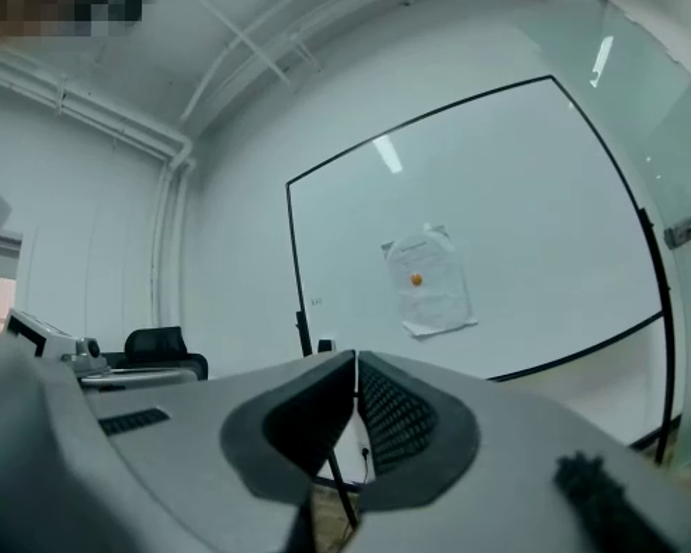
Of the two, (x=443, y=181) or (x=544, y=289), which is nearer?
(x=544, y=289)

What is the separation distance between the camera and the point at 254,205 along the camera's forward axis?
148.9cm

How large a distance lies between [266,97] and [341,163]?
1814 mm

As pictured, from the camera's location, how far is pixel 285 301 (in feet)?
4.16

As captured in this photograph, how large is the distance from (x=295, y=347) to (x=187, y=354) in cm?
58.0

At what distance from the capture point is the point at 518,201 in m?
0.47

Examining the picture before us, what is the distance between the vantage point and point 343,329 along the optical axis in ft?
2.38

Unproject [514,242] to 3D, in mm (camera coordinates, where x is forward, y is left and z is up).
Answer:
(481, -467, 83)

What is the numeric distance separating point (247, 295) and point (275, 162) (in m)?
1.01

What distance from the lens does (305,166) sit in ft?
4.20

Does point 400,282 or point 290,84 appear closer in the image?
point 400,282

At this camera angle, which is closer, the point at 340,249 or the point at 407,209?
the point at 407,209

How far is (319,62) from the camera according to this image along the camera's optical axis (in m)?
1.35

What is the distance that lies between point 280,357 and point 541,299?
131.0 cm

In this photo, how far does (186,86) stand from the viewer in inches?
57.29

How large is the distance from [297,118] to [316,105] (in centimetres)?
19.1

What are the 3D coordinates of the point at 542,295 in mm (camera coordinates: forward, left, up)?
(442, -525, -68)

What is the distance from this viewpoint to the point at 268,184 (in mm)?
1437

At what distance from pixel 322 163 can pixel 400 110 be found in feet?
2.19

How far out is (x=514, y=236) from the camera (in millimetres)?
480

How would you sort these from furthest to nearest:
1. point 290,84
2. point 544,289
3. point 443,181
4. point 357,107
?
point 290,84 > point 357,107 > point 443,181 > point 544,289

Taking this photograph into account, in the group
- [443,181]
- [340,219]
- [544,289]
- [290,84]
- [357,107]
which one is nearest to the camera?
[544,289]

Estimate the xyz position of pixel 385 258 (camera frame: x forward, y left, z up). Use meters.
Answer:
(0.661, -0.127, 0.054)
